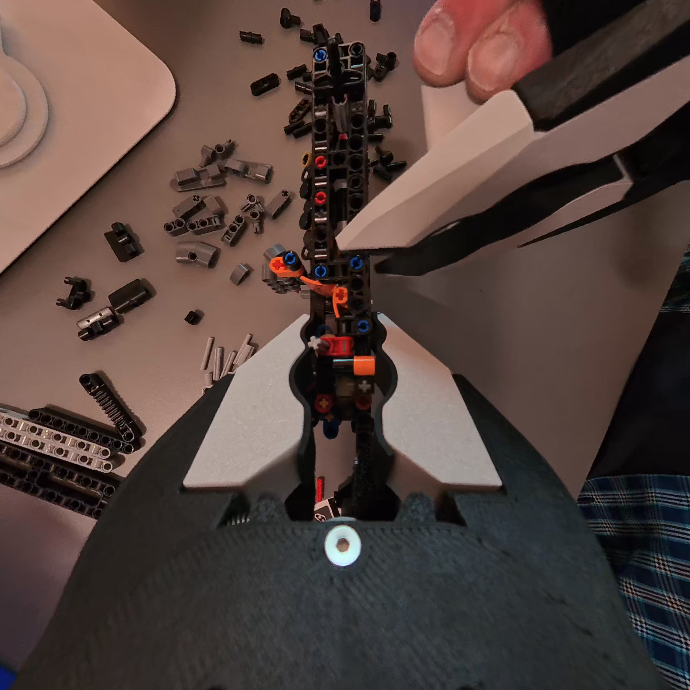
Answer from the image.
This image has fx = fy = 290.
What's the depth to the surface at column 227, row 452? Its depth is about 0.069 m.
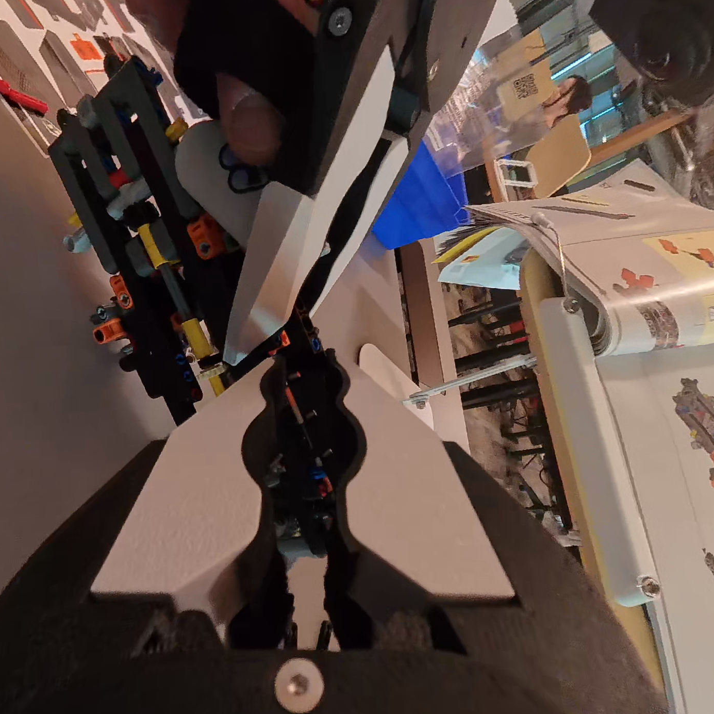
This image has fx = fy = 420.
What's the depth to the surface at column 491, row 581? Its depth is about 0.065 m.
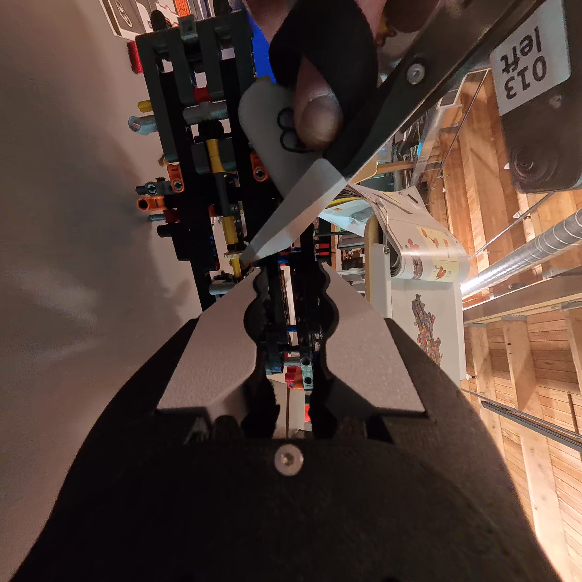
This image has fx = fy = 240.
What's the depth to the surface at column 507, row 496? Its depth is about 0.048 m.
